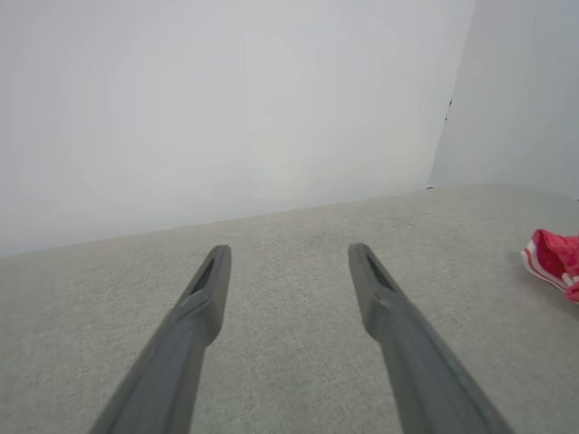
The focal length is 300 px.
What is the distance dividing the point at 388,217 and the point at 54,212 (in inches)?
19.81

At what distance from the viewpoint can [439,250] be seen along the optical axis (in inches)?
12.53

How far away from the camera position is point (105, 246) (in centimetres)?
34.3

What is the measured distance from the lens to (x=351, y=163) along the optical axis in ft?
2.113

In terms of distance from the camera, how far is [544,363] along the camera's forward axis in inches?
7.98

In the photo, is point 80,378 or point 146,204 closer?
point 80,378

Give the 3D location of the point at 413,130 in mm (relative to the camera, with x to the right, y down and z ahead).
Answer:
(284, -199, 673)

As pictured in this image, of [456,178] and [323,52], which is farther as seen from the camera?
[456,178]

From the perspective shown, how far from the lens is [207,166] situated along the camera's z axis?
52.2 centimetres

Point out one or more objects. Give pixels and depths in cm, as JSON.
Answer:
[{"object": "white wall", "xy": [176, 108], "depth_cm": 45.9}]

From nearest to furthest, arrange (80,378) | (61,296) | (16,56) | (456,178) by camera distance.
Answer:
(80,378)
(61,296)
(16,56)
(456,178)

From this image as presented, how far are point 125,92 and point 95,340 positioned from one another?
0.353m

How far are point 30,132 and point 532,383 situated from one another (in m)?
0.605

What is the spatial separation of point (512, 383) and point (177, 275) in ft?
0.902

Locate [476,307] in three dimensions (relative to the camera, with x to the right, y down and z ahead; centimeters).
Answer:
(15.6, 7.6, 24.7)

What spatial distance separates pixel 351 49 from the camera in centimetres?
53.0

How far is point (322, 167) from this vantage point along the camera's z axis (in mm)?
619

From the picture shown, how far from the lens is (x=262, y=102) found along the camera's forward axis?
508 mm
